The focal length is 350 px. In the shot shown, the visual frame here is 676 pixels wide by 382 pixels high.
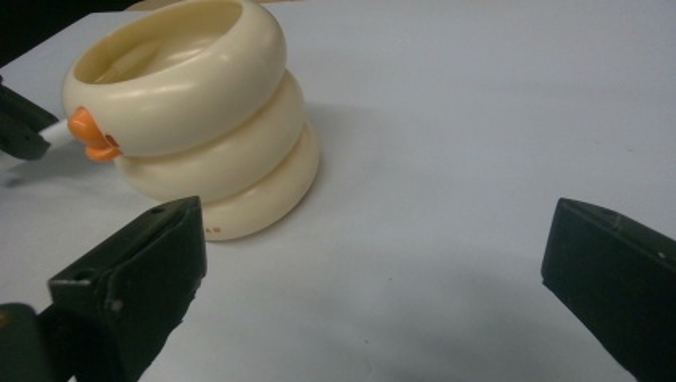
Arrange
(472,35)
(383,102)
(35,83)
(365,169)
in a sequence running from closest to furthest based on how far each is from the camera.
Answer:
(365,169) → (383,102) → (472,35) → (35,83)

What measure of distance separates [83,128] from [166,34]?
8.6 cm

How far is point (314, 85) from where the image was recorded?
0.29 meters

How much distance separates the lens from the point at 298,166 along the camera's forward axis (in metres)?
0.18

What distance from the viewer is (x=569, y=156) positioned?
0.19 meters

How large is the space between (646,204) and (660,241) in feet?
0.42

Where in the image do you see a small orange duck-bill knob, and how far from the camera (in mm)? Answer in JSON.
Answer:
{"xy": [93, 137], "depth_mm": 132}

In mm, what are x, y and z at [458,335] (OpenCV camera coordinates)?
(50, 59, 141)

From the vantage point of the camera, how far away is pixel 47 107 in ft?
1.22

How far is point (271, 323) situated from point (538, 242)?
0.13m

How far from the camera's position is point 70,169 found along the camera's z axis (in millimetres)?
282

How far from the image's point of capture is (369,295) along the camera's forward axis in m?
0.16

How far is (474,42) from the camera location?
282 mm

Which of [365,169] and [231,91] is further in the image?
[365,169]

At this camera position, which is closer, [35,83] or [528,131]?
[528,131]

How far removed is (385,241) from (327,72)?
178 mm

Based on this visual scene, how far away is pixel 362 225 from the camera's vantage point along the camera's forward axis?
0.612ft

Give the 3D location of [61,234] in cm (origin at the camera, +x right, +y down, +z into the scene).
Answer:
(-18.6, 2.9, 23.2)
